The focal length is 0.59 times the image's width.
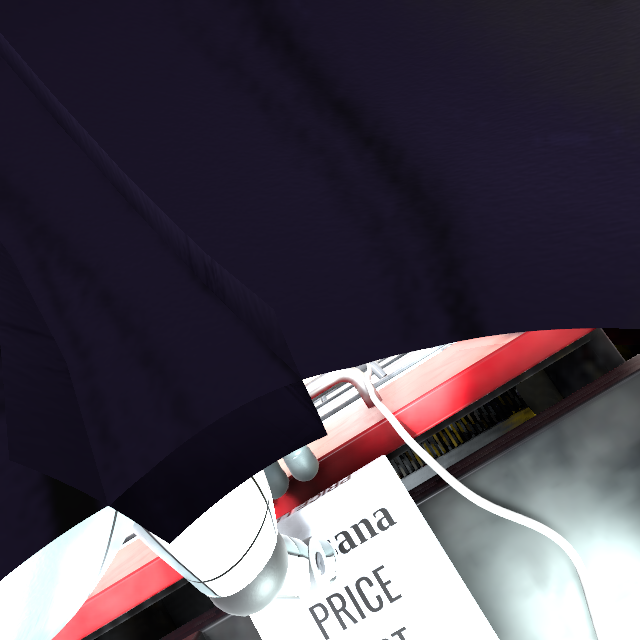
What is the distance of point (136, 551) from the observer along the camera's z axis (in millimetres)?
267

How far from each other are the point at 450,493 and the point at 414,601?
45 millimetres

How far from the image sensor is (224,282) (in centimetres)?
2.5

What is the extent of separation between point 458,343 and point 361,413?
10.0 centimetres

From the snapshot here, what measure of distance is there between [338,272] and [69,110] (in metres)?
0.034

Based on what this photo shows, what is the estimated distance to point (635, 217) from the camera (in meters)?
0.022

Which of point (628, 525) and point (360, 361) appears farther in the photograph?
point (628, 525)

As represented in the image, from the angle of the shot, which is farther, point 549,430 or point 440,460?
point 440,460

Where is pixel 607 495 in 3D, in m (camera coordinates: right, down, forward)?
(0.118, 0.072, 0.161)

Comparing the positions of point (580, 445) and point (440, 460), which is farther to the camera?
point (440, 460)

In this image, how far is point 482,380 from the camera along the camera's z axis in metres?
0.192

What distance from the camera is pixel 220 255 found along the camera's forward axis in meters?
0.030

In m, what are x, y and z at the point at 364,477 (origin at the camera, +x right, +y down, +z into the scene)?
(0.019, 0.066, 0.165)

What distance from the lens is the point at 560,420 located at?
0.542 feet

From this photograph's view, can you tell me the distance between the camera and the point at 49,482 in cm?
1.7

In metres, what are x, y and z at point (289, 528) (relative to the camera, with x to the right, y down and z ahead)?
(-0.013, 0.089, 0.167)

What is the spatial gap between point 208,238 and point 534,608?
8.07 inches

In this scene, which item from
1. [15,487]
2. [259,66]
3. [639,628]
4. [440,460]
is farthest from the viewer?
[440,460]

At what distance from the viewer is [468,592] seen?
15.8cm

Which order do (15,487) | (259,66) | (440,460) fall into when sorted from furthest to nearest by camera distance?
(440,460), (259,66), (15,487)

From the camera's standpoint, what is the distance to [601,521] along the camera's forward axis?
0.161m

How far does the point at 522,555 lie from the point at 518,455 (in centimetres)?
4.1

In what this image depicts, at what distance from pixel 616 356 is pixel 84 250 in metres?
0.242
